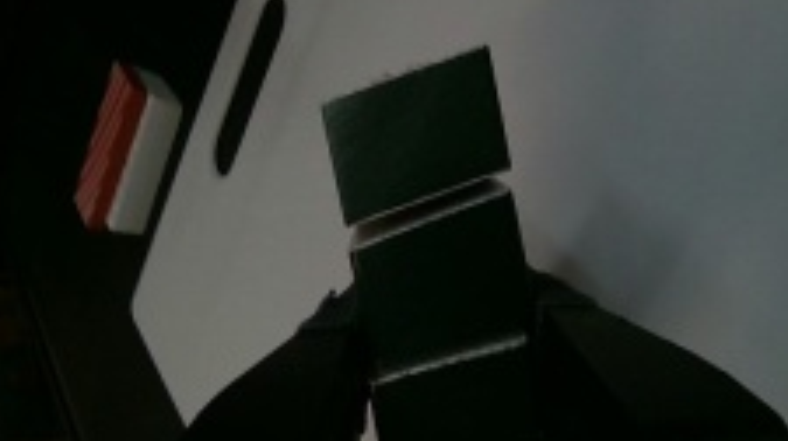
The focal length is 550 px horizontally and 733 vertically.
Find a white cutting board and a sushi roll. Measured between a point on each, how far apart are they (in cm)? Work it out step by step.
White cutting board: pixel (632, 103), depth ≈ 18.2 cm
Sushi roll: pixel (422, 138), depth ≈ 11.2 cm
Difference across the image ≈ 7.3 cm
Depth difference = 18.2 − 11.2 = 7.0 cm
Total distance = √(difference across the image² + depth difference²) = √(7.3² + 7.0²) = 10.1 cm
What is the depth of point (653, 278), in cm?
17.4
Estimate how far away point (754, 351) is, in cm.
15.6
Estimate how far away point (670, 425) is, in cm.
7.6
